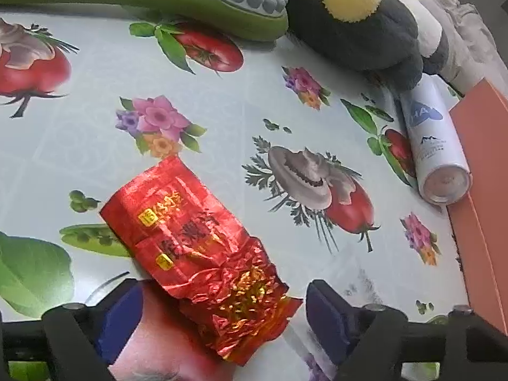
Tell me the distance between the camera and the red foil packet. [centimetres] -> Around 18.7 cm
How long is the red foil packet please in centimetres? -> Around 10.3 cm
